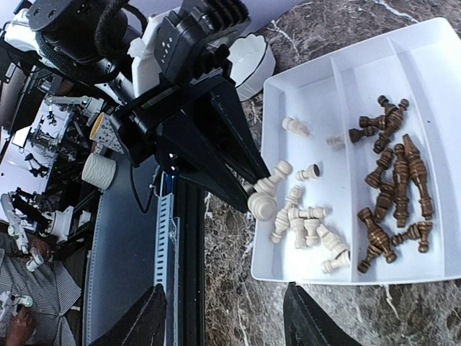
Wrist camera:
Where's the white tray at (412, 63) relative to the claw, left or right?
right
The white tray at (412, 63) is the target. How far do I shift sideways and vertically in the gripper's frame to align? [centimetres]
right by 22.5 centimetres, up by 11.4 centimetres
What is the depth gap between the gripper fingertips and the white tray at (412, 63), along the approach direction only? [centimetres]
about 19.1 centimetres
